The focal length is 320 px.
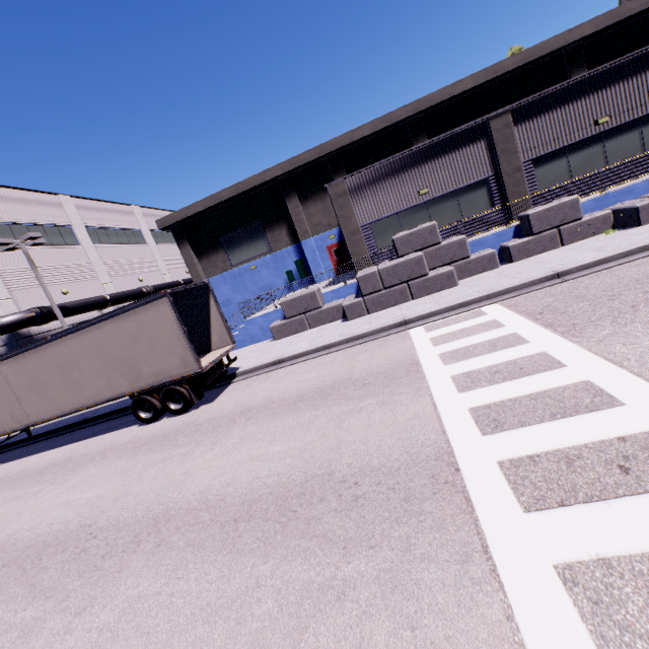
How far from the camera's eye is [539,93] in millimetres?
14398

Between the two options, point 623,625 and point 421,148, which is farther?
point 421,148

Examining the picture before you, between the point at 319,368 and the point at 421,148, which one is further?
the point at 421,148

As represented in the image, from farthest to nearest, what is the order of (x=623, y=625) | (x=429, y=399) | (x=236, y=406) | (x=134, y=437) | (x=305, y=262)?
(x=305, y=262) > (x=134, y=437) > (x=236, y=406) > (x=429, y=399) > (x=623, y=625)

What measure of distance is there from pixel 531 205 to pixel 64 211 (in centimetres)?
3239

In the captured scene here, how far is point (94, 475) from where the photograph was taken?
8.74 metres

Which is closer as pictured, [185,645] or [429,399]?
[185,645]

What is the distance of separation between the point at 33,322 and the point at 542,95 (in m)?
29.7

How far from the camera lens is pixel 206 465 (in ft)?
22.9

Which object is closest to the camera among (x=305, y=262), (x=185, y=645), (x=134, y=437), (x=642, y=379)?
(x=185, y=645)

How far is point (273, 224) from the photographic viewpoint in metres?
26.1

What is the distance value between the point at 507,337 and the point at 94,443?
540 inches

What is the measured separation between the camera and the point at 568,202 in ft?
43.2

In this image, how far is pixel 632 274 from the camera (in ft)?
28.5

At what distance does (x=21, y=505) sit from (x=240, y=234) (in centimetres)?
2195

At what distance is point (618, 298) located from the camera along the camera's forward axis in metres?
7.57

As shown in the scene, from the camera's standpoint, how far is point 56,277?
23.4 meters

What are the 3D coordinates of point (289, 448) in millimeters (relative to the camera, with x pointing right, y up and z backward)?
(-692, -2457, -6418)

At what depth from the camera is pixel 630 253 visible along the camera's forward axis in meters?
9.94

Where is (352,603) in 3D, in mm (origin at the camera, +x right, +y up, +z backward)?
(273, -2736, -3178)

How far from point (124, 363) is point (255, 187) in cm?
1829

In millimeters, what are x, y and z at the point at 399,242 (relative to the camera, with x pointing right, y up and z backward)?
(3332, 3650, -14508)

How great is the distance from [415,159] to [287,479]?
1589 cm
